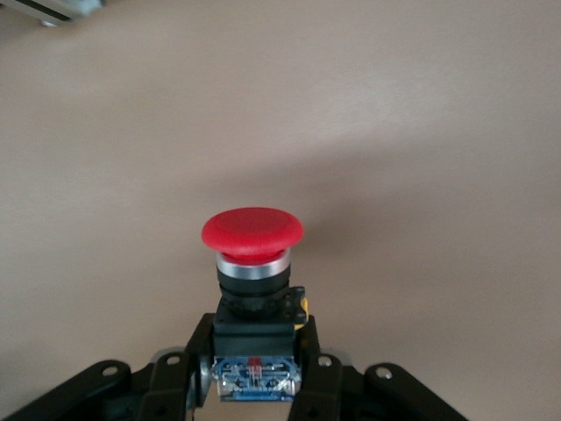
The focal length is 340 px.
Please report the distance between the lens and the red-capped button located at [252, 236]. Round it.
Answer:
~0.12 m
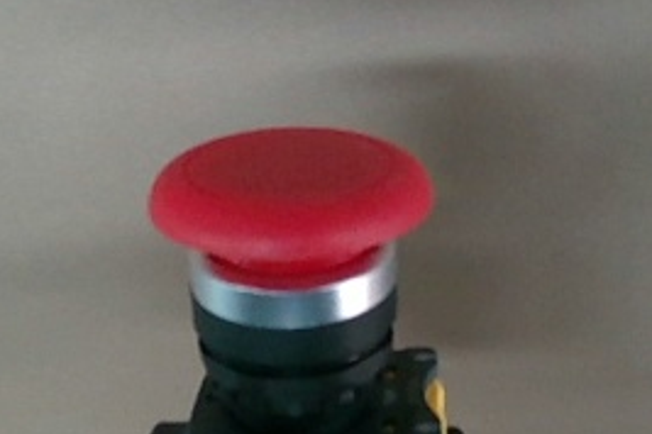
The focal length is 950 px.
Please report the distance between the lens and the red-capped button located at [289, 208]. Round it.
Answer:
~0.12 m
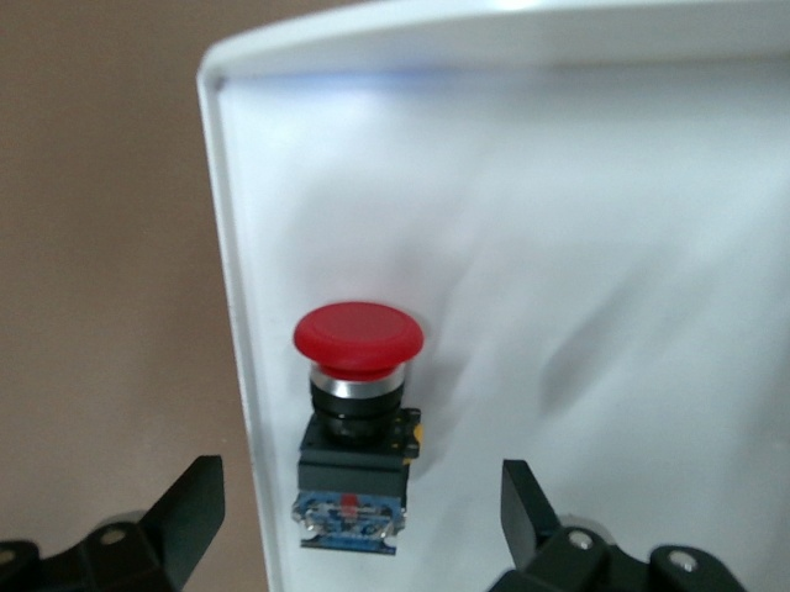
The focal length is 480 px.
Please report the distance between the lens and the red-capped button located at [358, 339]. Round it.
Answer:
~0.18 m
